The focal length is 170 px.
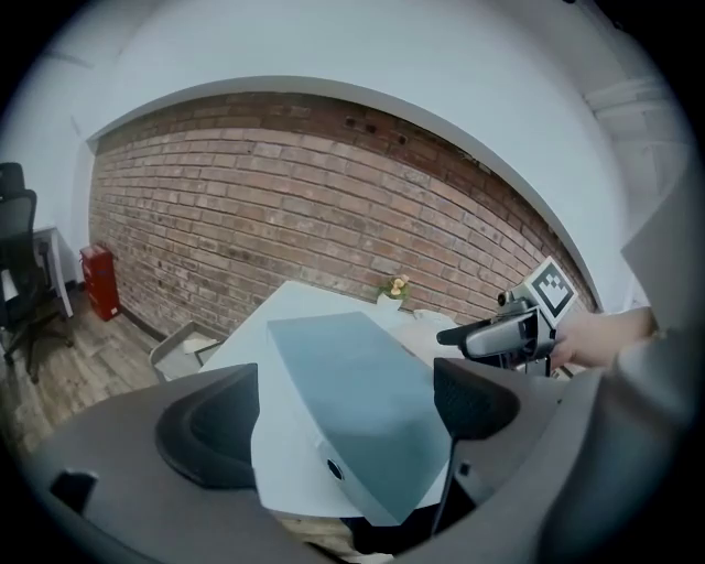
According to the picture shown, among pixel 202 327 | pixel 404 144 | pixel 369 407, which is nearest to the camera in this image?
pixel 369 407

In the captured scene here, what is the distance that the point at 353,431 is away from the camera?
147mm

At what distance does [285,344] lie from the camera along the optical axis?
0.800 ft

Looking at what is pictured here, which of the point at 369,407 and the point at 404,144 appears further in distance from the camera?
the point at 404,144

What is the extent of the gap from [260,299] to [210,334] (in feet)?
1.155

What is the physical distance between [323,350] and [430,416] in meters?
0.189

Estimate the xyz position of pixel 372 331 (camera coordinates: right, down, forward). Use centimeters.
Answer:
(5.5, 10.8, 35.5)

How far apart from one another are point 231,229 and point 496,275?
1.194 metres

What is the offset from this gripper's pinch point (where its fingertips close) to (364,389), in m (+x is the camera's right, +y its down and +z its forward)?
(0.014, 0.096, 0.097)

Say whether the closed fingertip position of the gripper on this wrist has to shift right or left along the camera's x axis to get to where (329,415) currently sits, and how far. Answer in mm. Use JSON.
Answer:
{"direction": "left", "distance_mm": 28}

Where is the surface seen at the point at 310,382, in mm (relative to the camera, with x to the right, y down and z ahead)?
(-49, 131, 194)

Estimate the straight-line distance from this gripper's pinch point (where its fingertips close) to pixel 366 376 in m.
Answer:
0.152

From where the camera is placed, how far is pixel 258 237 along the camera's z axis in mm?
585

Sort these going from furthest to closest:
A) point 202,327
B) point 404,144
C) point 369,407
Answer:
point 202,327
point 404,144
point 369,407

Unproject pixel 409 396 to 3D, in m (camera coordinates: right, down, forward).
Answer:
(0.091, 0.170, 0.211)

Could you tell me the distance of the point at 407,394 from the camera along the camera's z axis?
0.698ft

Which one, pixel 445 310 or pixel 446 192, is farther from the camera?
pixel 445 310

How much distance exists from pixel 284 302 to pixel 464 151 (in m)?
0.878

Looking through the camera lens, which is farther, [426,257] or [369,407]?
[426,257]

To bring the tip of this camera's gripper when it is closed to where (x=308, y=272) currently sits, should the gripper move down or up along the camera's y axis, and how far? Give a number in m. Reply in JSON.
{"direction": "up", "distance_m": 0.090}

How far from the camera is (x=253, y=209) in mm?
553

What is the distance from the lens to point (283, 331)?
10.61 inches

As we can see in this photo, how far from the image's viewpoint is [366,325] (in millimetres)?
371

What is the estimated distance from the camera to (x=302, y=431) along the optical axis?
0.175 m

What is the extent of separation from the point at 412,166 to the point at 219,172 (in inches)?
29.60

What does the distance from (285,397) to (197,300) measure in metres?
0.801

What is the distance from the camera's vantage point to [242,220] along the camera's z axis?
563 millimetres
